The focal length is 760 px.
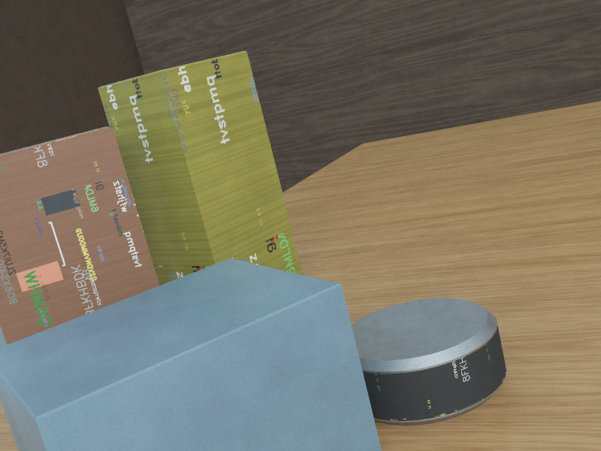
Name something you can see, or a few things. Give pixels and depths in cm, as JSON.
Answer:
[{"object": "box", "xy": [201, 167], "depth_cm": 43.2}, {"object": "can", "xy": [429, 360], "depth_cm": 35.5}]

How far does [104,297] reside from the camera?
0.418 m

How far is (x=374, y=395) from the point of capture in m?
0.368

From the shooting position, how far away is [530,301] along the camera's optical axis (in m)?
0.481

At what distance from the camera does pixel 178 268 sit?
46.2 cm

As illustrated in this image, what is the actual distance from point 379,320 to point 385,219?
0.374 metres

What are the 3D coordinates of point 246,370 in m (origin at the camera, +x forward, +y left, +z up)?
(0.286, 0.020, -0.055)

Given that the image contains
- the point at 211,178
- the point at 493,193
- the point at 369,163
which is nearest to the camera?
the point at 211,178

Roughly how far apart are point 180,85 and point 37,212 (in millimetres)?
104

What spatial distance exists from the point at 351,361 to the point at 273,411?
1.55 inches

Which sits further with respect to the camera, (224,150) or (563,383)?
(224,150)

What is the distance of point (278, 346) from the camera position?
0.293 metres

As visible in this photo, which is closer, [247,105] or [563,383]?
[563,383]

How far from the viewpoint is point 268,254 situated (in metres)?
0.470

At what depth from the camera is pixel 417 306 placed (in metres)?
0.421

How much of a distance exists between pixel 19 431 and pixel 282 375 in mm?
110

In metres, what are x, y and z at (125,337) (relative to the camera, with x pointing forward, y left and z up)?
(0.306, 0.071, -0.045)

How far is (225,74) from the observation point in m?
0.448
